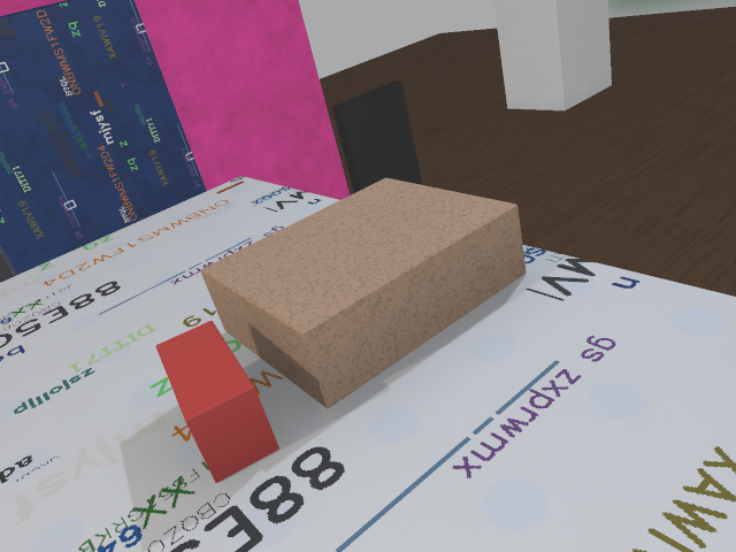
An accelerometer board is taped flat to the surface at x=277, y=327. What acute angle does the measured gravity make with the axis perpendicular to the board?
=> 89°
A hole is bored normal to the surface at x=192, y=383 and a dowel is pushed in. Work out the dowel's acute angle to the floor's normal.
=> 0°
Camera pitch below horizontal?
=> 27°
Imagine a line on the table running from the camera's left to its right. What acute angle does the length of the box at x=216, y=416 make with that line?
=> 62°
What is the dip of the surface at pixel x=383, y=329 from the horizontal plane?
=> 90°
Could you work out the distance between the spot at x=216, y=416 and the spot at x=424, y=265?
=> 10.2 cm
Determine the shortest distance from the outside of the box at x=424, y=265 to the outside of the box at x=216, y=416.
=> 1.4 cm
